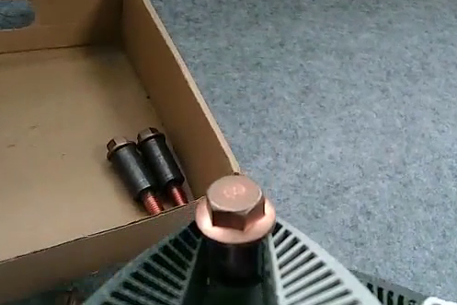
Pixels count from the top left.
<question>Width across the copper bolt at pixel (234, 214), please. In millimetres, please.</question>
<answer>approx. 19 mm</answer>
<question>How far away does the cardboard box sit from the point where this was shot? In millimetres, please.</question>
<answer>approx. 311 mm</answer>
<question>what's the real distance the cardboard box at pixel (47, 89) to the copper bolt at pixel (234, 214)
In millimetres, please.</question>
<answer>approx. 259 mm</answer>
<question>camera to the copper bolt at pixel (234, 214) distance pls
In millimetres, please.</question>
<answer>approx. 107 mm</answer>
